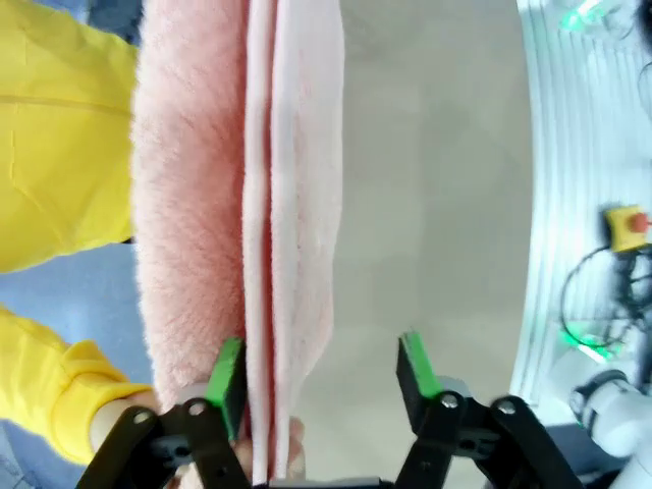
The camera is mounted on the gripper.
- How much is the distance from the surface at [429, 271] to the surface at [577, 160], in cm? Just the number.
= 39.6
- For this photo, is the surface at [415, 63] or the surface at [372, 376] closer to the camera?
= surface at [415, 63]
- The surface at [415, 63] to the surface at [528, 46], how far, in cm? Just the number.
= 30.4
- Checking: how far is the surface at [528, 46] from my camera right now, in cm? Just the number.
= 56.1
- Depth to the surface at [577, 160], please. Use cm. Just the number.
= 58.1
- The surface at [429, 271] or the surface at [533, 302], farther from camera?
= surface at [533, 302]
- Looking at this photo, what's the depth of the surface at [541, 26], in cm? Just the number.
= 54.9
